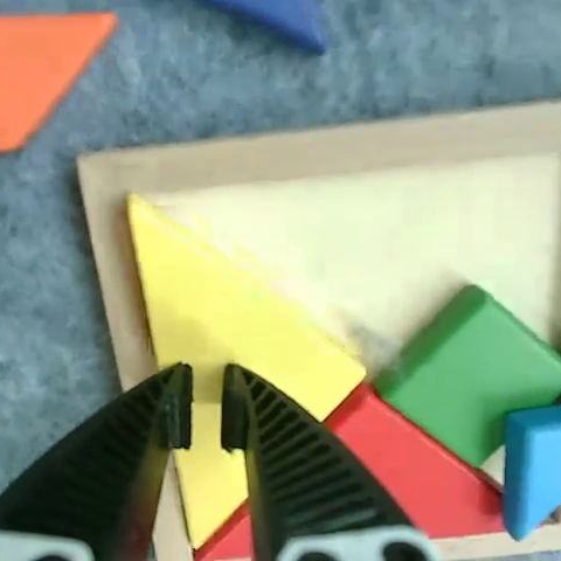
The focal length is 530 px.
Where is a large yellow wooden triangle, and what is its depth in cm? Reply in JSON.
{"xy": [212, 316], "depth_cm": 11.8}
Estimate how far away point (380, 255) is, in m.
0.12
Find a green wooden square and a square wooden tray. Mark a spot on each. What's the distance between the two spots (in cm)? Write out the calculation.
Green wooden square: pixel (475, 367), depth ≈ 12.4 cm
Square wooden tray: pixel (513, 137), depth ≈ 11.0 cm
Gap across the image ≈ 5.0 cm
Depth gap = 12.4 - 11.0 = 1.4 cm
Distance = √(gap across the image² + depth gap²) = √(5.0² + 1.4²) = 5.2 cm
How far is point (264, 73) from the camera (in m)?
0.11
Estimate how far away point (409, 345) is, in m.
0.13
